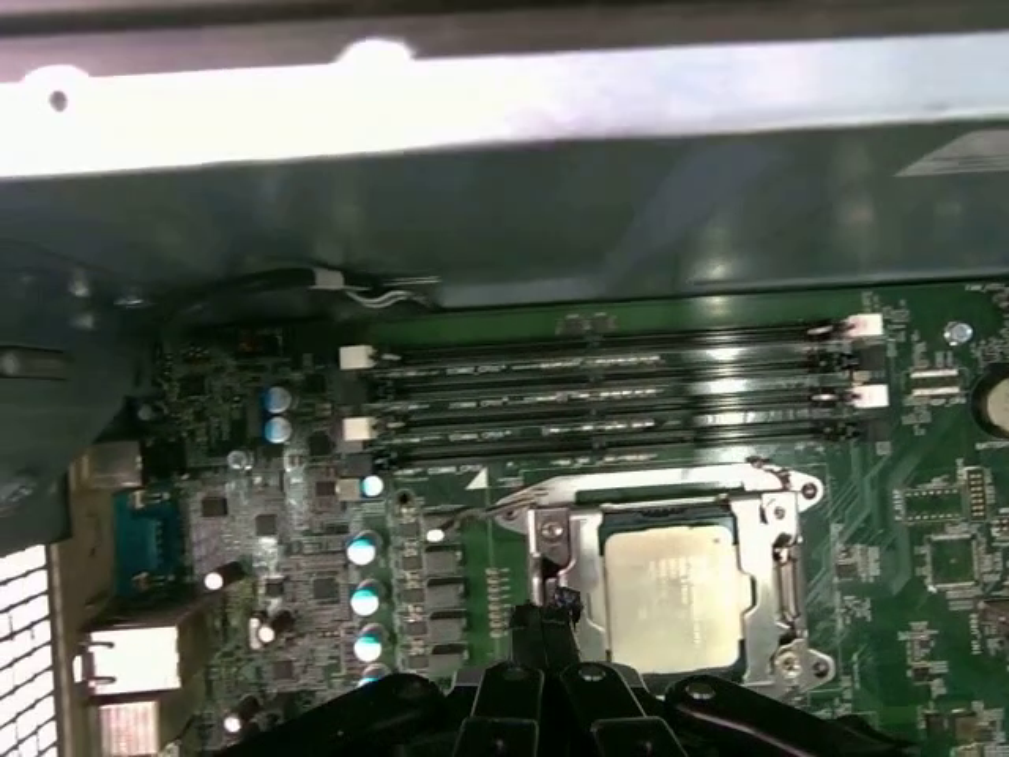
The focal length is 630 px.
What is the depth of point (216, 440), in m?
0.195
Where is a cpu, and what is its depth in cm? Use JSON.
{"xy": [670, 592], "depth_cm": 18.8}
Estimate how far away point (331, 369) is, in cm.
19.6
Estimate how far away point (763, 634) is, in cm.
18.9
